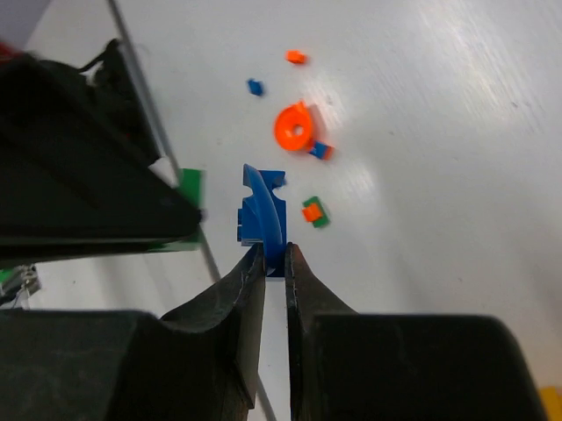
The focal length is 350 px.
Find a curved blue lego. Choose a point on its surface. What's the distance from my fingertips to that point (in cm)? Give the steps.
Where the fingertips would meet: pixel (275, 251), depth ~ 14.9 cm
Curved blue lego: pixel (262, 215), depth ~ 14.1 cm
Forward = object depth - fingertip depth = 14.1 - 14.9 = -0.8 cm
Right of the fingertips ~ -0.5 cm
Down from the fingertips ~ -1.6 cm
Distance = sqrt(forward**2 + right**2 + down**2) = sqrt((-0.8)**2 + (-0.5)**2 + (-1.6)**2) = 1.9 cm
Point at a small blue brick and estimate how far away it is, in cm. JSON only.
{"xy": [256, 88], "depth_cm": 39.9}
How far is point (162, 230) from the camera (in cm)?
12.8
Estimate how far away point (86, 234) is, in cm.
11.8
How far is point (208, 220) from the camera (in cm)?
47.1
